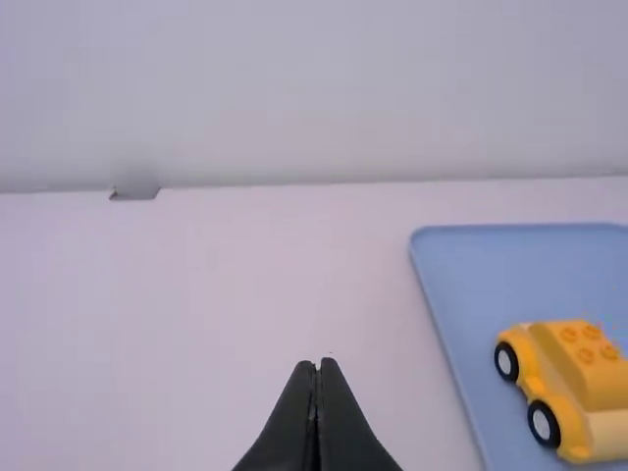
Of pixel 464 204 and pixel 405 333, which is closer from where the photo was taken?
pixel 405 333

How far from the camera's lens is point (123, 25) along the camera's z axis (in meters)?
0.469

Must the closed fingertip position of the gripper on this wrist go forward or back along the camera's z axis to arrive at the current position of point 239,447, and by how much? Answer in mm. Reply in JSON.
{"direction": "forward", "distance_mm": 160}

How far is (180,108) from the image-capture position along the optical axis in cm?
52.7

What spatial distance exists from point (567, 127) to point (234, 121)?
1.573 feet

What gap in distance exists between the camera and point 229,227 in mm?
475

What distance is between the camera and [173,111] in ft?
1.736

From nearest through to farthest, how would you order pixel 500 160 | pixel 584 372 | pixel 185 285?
pixel 584 372 → pixel 185 285 → pixel 500 160

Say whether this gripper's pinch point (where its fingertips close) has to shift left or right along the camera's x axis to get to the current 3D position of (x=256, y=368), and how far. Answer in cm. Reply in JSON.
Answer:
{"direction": "left", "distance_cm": 4.7}

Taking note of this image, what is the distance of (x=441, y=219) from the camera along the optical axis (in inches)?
19.00

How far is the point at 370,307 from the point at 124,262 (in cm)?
27.1

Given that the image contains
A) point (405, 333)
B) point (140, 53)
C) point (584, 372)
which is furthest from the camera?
point (140, 53)

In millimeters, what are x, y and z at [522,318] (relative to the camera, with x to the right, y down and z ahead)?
(184, 70, 339)

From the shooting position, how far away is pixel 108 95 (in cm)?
51.5

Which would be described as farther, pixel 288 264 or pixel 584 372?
pixel 288 264

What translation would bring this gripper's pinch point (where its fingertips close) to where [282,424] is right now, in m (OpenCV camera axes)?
(-0.006, -0.004, -0.032)

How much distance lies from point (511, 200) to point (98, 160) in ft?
1.941

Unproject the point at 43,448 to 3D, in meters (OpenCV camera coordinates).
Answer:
(-0.182, 0.140, 0.256)

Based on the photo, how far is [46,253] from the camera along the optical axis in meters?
0.434

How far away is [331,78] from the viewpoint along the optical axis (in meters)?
0.510

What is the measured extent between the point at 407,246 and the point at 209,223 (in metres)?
0.243

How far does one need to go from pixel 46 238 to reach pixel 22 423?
0.258m

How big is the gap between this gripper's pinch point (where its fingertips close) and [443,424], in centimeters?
21.4

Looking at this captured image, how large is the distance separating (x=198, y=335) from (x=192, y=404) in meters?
0.067

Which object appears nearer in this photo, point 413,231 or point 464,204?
point 413,231

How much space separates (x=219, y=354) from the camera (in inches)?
12.49

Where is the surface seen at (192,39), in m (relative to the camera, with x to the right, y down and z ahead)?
(-0.154, -0.252, 0.480)
